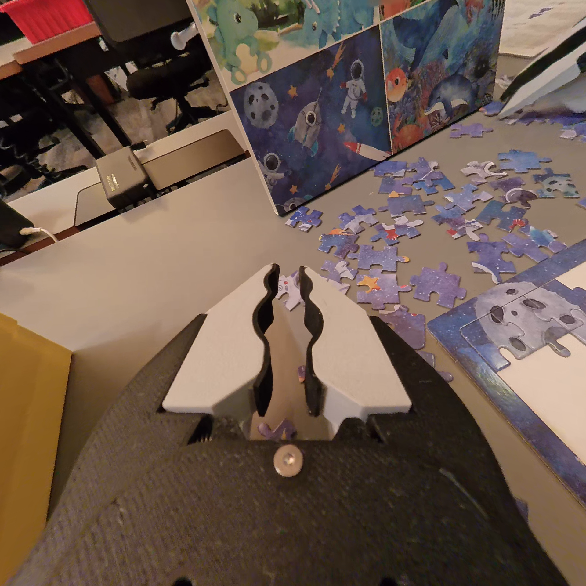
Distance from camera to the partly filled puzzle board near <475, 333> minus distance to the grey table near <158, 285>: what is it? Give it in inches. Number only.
-3.2

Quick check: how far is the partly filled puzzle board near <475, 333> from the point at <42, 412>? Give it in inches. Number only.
12.1

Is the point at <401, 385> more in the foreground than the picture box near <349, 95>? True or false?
True.

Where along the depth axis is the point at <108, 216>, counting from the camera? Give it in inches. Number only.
13.4

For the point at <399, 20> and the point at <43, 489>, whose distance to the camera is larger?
point at <399, 20>

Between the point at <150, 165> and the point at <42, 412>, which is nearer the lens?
point at <42, 412>

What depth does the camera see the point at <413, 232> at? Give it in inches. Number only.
8.7

